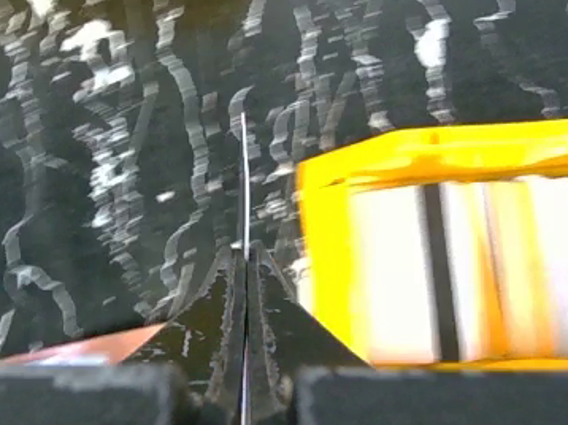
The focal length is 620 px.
depth from camera for the surface at <487, 230>
A rough figure will do. Say it as you would aloud.
Three hundred nine millimetres
Using depth, how far is the surface at <56, 238> from the surface at <94, 32>? A rough figure will do. Say it as you would aloud.
One hundred eighteen millimetres
Quick one: depth of the surface at <84, 119>? A rough figure will do. Say it as you would aloud.
Three hundred forty millimetres
the depth at the surface at <308, 179>? A rough figure will do. Say it as you would aloud.
Three hundred two millimetres
